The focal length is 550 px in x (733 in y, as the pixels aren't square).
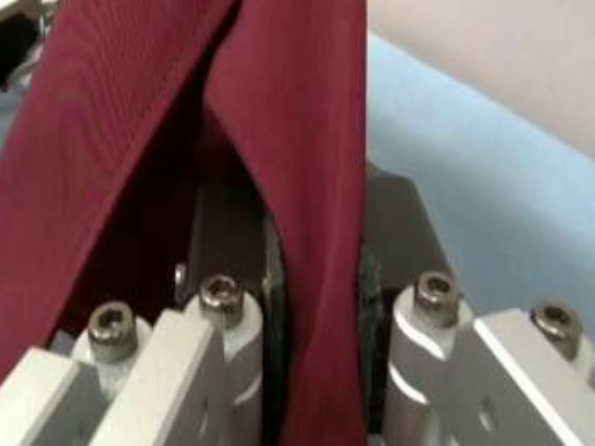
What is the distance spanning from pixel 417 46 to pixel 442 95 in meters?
0.076

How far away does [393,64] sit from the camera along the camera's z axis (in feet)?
2.507

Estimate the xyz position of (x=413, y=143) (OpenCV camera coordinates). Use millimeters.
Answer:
(142, -74, 697)

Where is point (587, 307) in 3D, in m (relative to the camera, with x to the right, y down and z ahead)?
(0.305, 0.066, 0.622)

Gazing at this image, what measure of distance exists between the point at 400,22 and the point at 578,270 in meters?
0.328

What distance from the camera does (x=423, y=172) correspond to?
2.255ft

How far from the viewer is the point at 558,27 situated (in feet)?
2.198

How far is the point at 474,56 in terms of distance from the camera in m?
0.741

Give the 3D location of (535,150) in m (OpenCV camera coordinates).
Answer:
(0.285, -0.067, 0.695)

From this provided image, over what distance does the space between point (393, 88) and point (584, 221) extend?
24.7 cm

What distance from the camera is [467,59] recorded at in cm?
74.8

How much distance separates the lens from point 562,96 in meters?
0.703

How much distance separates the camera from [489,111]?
2.402 ft

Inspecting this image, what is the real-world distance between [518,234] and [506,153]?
81mm

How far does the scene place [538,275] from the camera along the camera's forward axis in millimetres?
644

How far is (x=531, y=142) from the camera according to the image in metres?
0.703

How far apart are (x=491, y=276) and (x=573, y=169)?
139mm
